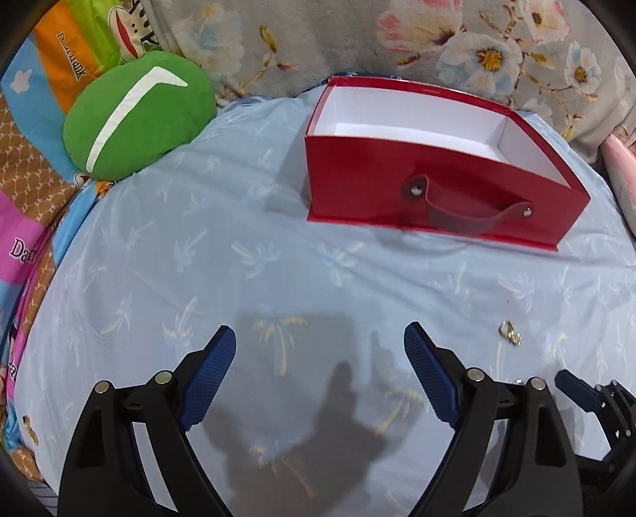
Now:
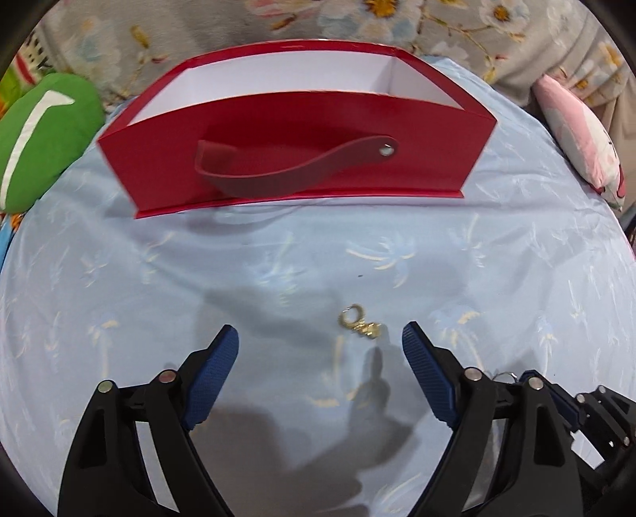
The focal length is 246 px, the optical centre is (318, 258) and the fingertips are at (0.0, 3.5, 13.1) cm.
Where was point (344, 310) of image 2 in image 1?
[501, 324]
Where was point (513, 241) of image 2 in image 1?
[586, 289]
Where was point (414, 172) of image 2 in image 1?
[536, 229]
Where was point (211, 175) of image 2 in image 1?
[438, 208]
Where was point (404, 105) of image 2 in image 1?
[542, 182]
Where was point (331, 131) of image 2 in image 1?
[499, 191]
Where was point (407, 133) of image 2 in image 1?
[540, 202]
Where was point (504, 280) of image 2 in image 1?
[580, 316]
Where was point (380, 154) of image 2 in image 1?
[523, 215]
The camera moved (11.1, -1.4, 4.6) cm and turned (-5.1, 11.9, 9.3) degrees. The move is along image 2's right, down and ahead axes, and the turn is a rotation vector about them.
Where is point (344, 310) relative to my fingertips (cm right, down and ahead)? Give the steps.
In image 1: (501, 324)
Lens distortion: too large to triangulate
Depth by eye ≈ 14.9 cm
Right of the camera = (x - centre x) · depth / focal length = (344 - 318) · 14.9 / 246 = 1.6 cm
Down from the camera = (y - centre y) · depth / focal length = (310 - 258) · 14.9 / 246 = 3.1 cm
From the fingertips = (right, down, depth) - fingertips = (1.6, 3.1, 14.9) - (0.0, 3.5, 13.1) = (1.6, -0.4, 1.8) cm
Would closing now pinch that exact spot? no
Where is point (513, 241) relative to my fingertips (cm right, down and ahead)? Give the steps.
In image 1: (586, 289)
Lens distortion: too large to triangulate
Depth by eye ≈ 18.3 cm
Right of the camera ≈ 19.1 cm
Down from the camera ≈ -1.6 cm
From the fingertips = (right, down, depth) - fingertips = (19.1, -1.6, 18.3) - (0.0, 3.5, 13.1) = (19.1, -5.1, 5.2) cm
Would closing now pinch that exact spot? no
